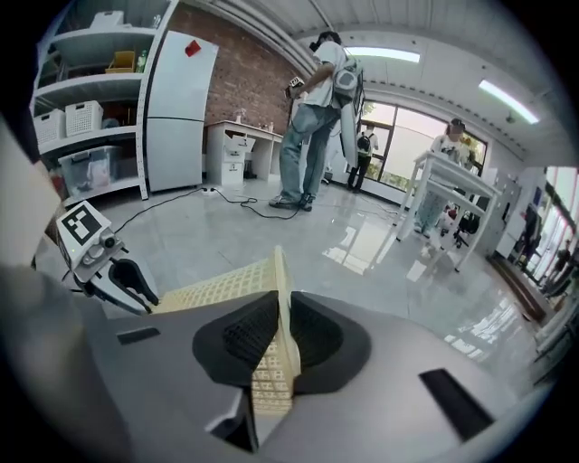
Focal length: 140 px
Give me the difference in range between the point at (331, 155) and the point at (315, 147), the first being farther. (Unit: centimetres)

208.5

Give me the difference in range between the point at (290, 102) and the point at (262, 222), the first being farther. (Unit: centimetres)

143.8

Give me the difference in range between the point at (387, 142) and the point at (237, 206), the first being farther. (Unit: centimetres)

167.7

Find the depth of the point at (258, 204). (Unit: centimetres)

114.7

